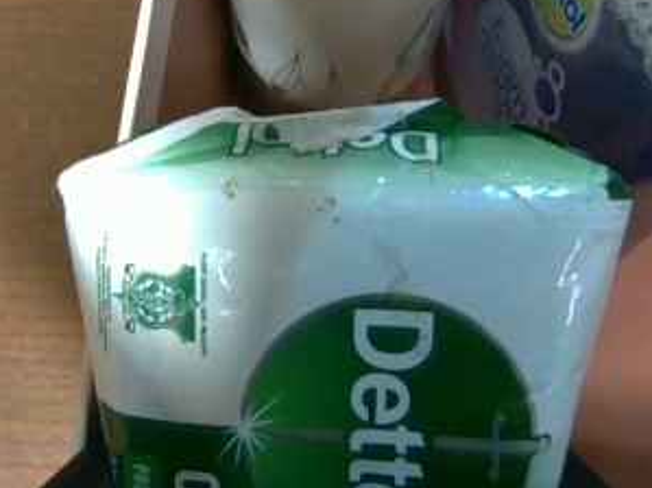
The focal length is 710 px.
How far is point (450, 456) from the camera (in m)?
0.066
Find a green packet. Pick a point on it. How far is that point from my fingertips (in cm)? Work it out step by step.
Where the fingertips would meet: at (334, 477), depth ≈ 9.5 cm
Green packet: at (345, 262), depth ≈ 6.4 cm
Forward = object depth - fingertip depth = 6.4 - 9.5 = -3.1 cm
Right of the fingertips ≈ 0.1 cm
Down from the fingertips ≈ -3.1 cm
Straight-line distance = sqrt(forward^2 + right^2 + down^2) = sqrt((-3.1)^2 + 0.1^2 + (-3.1)^2) = 4.4 cm
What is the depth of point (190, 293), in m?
0.066
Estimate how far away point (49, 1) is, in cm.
20.1
